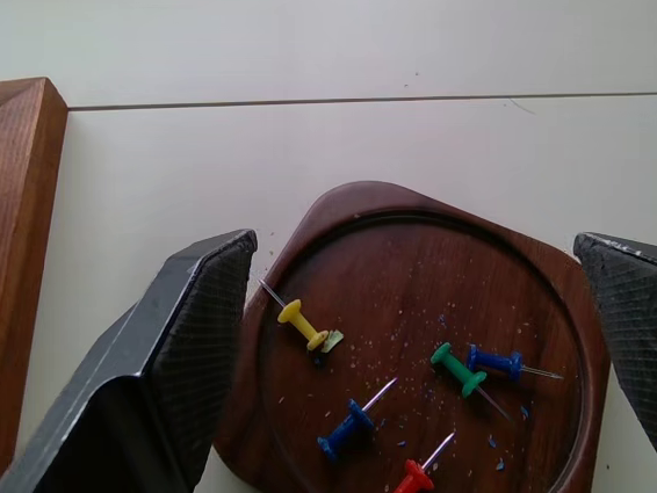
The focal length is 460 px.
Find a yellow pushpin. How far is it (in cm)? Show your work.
Pixel: (290, 313)
Opposite edges: (259, 281), (322, 344)
Span in pixels = √((322 - 259)² + (344 - 281)²) = 89 px
Real span ≈ 2.8 cm
Depth = focal length × real span / span in pixels = 460 × 2.8 / 89 = 14.5 cm
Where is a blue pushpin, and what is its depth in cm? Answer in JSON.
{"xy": [358, 420], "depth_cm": 13.0}
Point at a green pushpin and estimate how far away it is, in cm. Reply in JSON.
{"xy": [471, 379], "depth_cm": 13.7}
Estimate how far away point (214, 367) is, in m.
0.076
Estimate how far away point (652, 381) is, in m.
0.075
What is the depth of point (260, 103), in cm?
18.7
